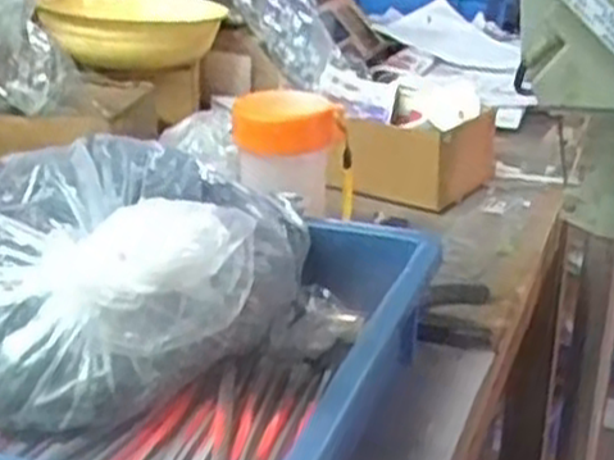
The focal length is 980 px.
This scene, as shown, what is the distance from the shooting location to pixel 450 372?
59.8 cm

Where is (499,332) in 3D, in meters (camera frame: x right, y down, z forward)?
(0.130, 0.069, 0.653)

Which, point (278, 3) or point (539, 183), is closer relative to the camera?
point (539, 183)

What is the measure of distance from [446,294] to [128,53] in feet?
1.601

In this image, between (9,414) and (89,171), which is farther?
(89,171)

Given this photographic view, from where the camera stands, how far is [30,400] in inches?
17.22

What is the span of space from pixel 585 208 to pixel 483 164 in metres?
0.162

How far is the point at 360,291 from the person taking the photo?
0.637 m

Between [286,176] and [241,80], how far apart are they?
40.2 cm

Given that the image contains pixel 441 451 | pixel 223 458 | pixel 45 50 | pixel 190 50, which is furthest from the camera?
pixel 190 50

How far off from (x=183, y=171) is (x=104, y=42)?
57.8cm

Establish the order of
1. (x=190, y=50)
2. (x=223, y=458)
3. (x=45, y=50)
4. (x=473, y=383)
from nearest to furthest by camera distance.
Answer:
(x=223, y=458) → (x=473, y=383) → (x=45, y=50) → (x=190, y=50)

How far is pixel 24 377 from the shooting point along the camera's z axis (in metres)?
0.438

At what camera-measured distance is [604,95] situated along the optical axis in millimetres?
650

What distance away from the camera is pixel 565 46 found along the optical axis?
0.645 m

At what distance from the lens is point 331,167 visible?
69.8 centimetres

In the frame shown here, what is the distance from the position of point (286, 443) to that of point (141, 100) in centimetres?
57.7

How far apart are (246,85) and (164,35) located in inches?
4.16

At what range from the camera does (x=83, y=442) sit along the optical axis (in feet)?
1.466

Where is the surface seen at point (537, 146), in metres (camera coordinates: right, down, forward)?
(0.234, -0.085, 0.983)

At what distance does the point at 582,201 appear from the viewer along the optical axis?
30.91 inches

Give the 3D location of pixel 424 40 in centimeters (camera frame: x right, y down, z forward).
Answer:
(17.5, -28.1, 144.4)
